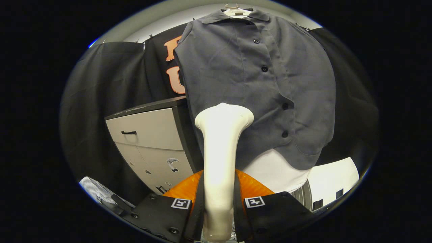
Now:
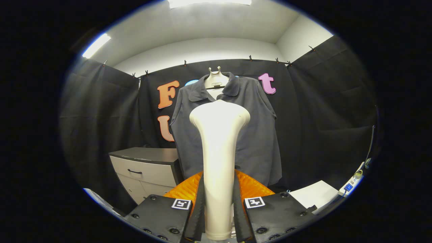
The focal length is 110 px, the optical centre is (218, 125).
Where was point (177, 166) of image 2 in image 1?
[182, 108]
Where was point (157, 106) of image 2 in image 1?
[165, 59]
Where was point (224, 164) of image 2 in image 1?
moved
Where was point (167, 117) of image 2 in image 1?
[178, 70]
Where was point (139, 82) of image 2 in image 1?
[144, 46]
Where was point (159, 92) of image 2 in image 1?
[167, 47]
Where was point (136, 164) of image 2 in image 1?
[130, 120]
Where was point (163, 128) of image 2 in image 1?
[173, 80]
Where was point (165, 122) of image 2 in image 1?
[176, 73]
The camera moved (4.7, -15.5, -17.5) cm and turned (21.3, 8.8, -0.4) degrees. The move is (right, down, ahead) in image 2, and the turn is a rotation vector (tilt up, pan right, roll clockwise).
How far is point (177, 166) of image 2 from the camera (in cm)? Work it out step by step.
In image 1: (182, 108)
Lens distortion: too large to triangulate
Depth by eye ≈ 45.5 cm
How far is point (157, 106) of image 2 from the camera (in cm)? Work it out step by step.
In image 1: (165, 59)
Lens distortion: too large to triangulate
Depth by eye ≈ 113.5 cm
